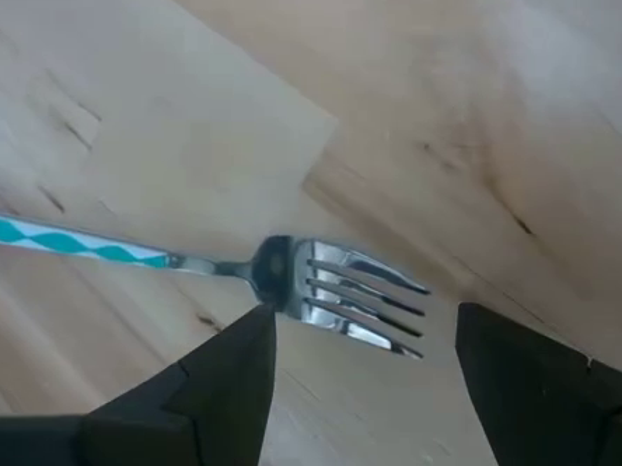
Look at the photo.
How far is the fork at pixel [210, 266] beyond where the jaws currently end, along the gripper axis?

Still 29 millimeters.

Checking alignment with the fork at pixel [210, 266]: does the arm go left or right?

Left!

